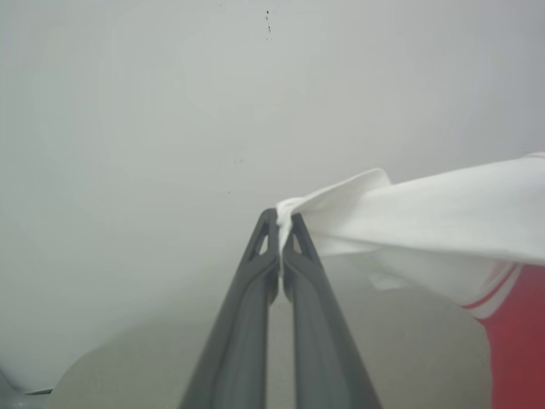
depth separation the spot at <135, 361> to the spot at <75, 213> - 120 millimetres
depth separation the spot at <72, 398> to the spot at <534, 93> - 142 millimetres
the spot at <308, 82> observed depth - 555 millimetres
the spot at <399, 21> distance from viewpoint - 524 millimetres
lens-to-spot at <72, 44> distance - 502 millimetres
